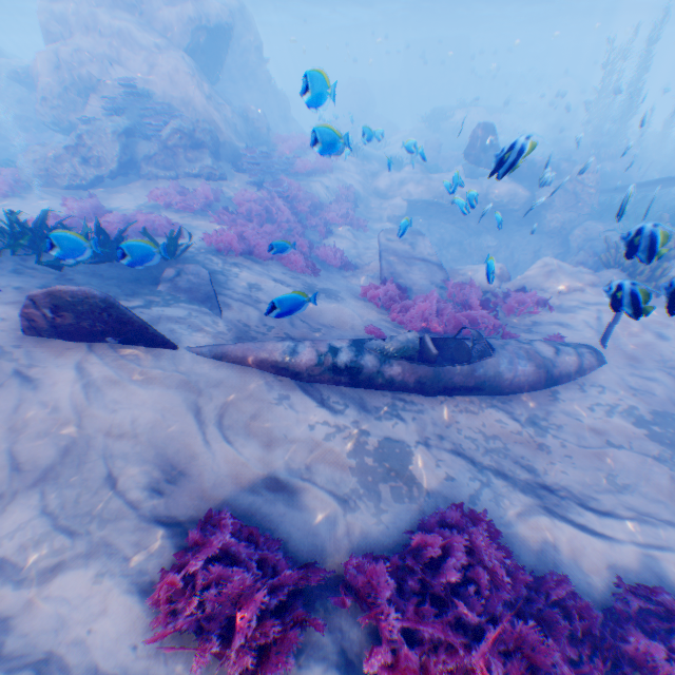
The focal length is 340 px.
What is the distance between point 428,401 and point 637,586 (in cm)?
344

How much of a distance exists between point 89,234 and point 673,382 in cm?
1266

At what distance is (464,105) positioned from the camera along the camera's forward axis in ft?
105

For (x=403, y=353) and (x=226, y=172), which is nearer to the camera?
(x=403, y=353)

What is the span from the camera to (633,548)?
452cm

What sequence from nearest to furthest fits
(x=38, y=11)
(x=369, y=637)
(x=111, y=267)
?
(x=369, y=637)
(x=111, y=267)
(x=38, y=11)

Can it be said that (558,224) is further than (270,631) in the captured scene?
Yes

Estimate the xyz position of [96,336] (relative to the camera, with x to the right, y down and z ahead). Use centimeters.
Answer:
(-349, -1, 488)

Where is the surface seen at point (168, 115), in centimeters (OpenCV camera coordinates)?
(-754, -989, 1504)

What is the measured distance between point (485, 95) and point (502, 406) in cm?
5871

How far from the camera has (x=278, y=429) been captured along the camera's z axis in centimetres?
492

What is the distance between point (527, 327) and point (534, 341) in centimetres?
154

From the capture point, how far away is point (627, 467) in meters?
5.45

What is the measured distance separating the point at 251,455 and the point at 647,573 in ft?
17.3

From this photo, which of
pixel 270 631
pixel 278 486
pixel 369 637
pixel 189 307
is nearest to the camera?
pixel 270 631

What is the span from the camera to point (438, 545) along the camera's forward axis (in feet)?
12.3

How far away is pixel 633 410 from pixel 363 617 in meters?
6.32

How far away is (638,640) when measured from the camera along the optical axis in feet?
11.4

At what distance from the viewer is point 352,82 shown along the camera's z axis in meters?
41.2

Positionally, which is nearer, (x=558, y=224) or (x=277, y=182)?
(x=277, y=182)

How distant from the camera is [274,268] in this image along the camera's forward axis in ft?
31.4

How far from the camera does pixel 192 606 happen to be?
2.98 meters

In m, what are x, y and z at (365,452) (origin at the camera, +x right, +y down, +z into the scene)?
(0.42, 1.72, 5.02)
